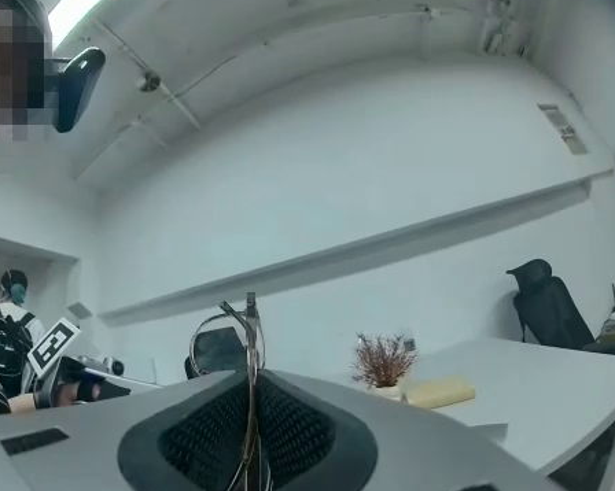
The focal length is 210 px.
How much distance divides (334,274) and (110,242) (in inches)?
88.53

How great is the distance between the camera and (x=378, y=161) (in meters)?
1.338

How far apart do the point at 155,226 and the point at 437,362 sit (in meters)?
2.200

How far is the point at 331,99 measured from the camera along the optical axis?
5.116 feet

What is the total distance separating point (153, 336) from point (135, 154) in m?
1.936

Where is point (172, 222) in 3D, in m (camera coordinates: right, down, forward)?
(-1.092, -0.215, 1.471)

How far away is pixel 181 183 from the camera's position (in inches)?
61.93

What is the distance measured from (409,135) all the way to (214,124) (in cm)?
162.3

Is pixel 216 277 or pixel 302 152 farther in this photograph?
pixel 302 152

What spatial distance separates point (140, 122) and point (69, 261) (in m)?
1.742

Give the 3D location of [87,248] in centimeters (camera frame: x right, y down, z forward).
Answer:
(-240.1, -4.3, 149.8)

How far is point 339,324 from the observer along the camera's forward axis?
48.11 inches

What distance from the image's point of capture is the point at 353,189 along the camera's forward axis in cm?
130.5

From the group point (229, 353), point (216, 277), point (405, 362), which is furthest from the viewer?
point (216, 277)

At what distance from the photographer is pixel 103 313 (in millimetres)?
1357

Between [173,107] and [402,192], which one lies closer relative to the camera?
[402,192]

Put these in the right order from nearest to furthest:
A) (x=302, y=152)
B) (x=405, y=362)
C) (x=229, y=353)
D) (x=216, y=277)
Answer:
(x=405, y=362) < (x=229, y=353) < (x=216, y=277) < (x=302, y=152)

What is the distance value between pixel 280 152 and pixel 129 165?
5.912 feet

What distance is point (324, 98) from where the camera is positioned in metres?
1.575

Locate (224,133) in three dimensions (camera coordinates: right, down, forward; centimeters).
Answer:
(-68.0, -101.0, 164.2)

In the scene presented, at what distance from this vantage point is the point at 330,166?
4.523 feet

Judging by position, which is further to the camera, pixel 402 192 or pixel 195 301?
pixel 195 301

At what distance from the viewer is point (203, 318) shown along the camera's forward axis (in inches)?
52.89
